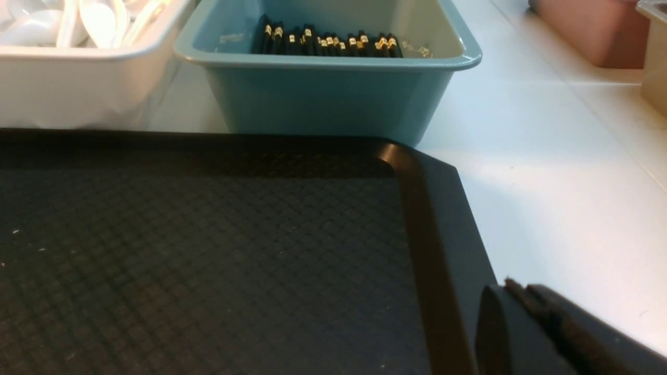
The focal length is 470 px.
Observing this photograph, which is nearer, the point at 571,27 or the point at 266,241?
the point at 266,241

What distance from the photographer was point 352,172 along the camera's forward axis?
374mm

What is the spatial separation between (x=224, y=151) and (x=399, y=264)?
0.587ft

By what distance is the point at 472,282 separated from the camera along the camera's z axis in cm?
26.1

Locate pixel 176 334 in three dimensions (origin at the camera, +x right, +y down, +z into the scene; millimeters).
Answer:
(-90, 75, 257)

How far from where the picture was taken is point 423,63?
1.099 ft

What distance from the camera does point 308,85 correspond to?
0.349m

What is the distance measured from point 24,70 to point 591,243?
423 mm

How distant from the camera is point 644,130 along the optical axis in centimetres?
44.3

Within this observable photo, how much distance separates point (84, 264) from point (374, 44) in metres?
0.409

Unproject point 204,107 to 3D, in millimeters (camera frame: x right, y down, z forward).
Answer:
(-132, -84, 451)

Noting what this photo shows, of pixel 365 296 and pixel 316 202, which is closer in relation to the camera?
pixel 365 296

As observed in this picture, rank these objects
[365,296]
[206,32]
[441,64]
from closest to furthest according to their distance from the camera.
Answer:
1. [365,296]
2. [441,64]
3. [206,32]

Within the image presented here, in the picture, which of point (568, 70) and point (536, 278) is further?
point (568, 70)

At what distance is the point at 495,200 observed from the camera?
36.1cm

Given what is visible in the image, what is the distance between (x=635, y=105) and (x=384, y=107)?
285mm

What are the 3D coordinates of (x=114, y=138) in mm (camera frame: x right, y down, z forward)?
(-189, -48, 393)

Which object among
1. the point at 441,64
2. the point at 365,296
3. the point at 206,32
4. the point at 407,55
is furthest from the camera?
the point at 407,55

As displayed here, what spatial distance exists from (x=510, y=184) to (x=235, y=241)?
21.8 cm

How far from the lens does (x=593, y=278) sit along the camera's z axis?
303mm

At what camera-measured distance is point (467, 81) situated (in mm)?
515

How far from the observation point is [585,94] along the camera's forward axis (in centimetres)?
49.5

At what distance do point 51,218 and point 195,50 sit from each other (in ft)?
0.503
